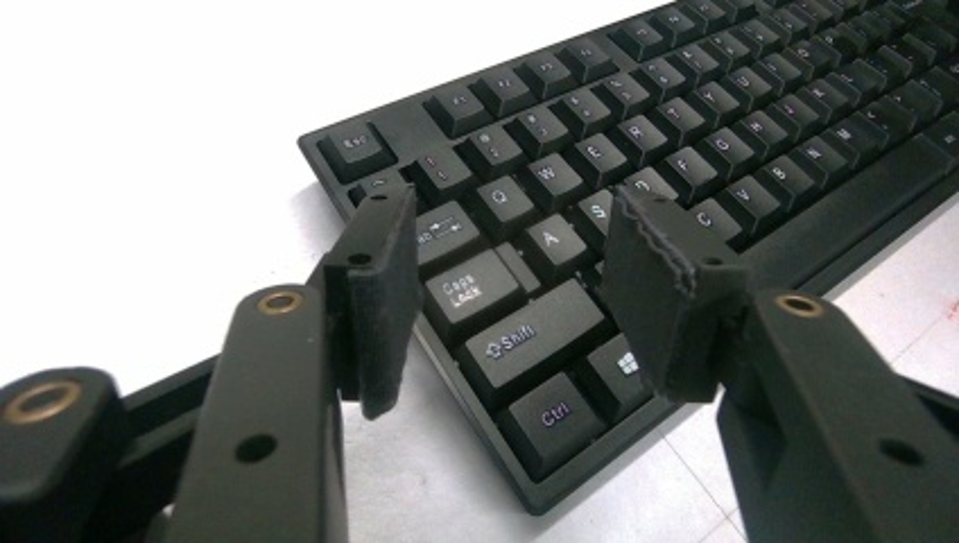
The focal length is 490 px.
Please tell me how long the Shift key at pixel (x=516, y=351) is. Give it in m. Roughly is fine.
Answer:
About 0.04 meters, I think.
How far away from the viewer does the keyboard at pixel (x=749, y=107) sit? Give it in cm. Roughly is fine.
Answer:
I'd estimate 18 centimeters.
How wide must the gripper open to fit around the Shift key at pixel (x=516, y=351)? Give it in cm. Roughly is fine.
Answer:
Looks like 2 centimeters.
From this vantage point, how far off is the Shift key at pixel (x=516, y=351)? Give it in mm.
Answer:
The depth is 121 millimeters.
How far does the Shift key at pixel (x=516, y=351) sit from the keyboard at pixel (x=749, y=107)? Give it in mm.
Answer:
135 millimeters
